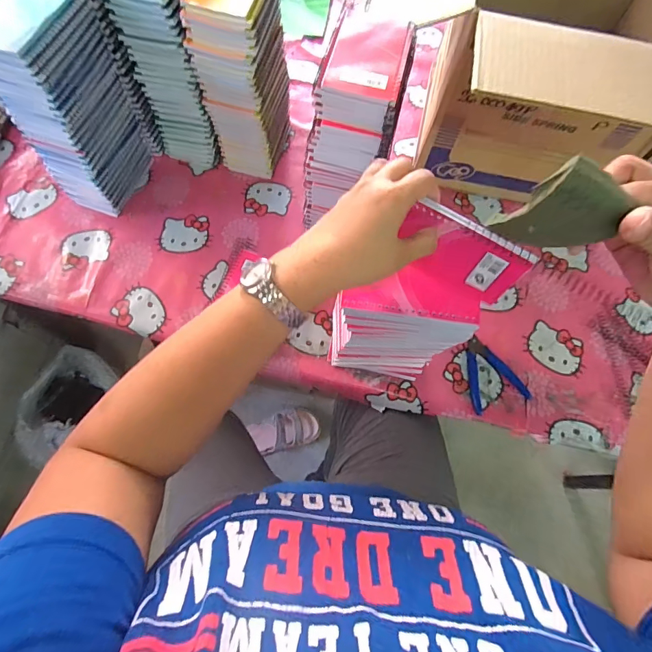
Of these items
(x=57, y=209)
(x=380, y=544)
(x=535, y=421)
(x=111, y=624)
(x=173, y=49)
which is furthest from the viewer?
(x=57, y=209)

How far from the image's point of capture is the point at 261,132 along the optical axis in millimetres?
616

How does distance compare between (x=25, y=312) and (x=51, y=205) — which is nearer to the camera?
(x=51, y=205)

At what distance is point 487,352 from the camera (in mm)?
628

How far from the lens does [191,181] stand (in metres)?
0.706

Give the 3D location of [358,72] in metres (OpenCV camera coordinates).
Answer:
(0.035, -0.274, 0.429)

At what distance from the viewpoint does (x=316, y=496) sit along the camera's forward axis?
32.7 centimetres

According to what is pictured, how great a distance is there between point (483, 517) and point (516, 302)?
0.778 meters

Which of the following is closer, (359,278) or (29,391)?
(359,278)

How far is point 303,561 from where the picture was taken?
0.259 meters

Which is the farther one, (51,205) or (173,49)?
(51,205)

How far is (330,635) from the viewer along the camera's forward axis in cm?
22.3

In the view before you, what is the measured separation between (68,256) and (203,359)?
49.7 cm

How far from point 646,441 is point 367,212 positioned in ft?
0.924

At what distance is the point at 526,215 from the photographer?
27.9cm

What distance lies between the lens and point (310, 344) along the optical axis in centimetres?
61.9

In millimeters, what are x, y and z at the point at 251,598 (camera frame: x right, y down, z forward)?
(-41, 149, 230)

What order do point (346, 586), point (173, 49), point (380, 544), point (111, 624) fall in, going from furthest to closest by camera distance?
1. point (173, 49)
2. point (380, 544)
3. point (346, 586)
4. point (111, 624)

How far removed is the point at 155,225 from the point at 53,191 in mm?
197

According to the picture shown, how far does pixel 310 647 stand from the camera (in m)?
0.216

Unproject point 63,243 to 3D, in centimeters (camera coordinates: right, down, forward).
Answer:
(-43.2, -13.7, 64.9)

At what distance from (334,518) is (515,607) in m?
0.117

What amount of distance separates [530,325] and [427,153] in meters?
0.317
